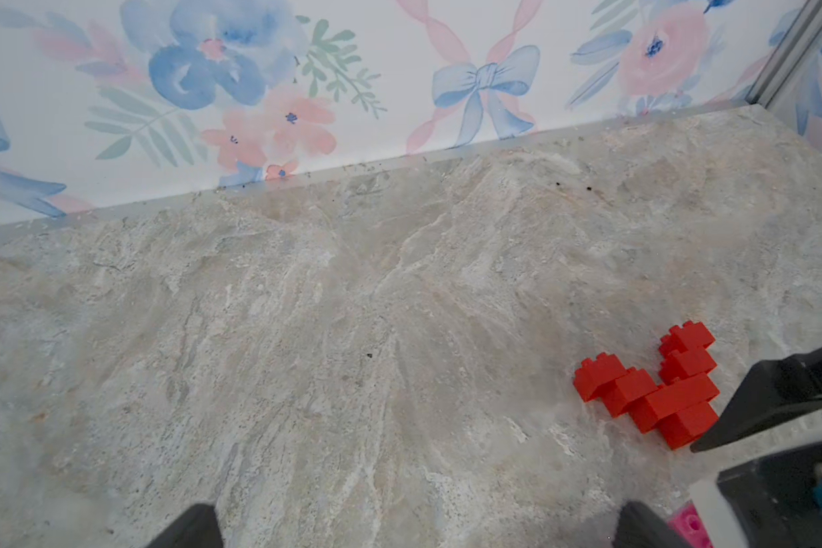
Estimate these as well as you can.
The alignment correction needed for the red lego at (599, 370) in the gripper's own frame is 0.151 m right and 0.155 m down.
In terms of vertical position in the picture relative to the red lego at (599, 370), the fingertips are further down.
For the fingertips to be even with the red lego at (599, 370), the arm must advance 0.235 m.
